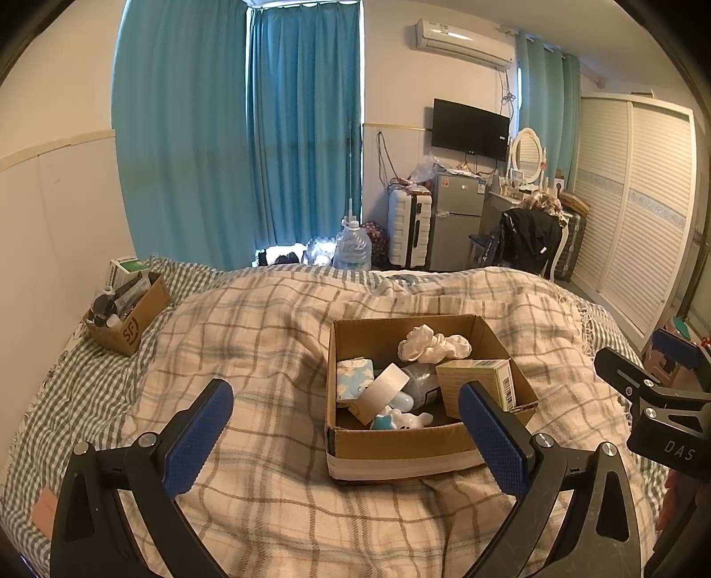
**Compare the depth of the point at <256, 187> and the point at <351, 222>; which is closer to the camera?**
The point at <351, 222>

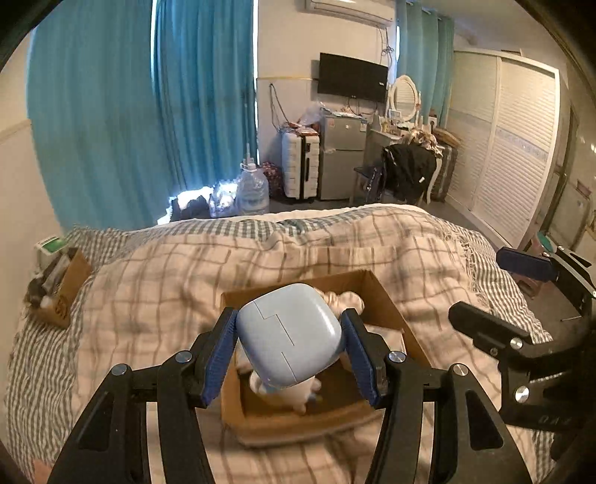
**Compare the depth of the point at <111, 136> and the point at <304, 123>; which is closer to the camera?**
The point at <111, 136>

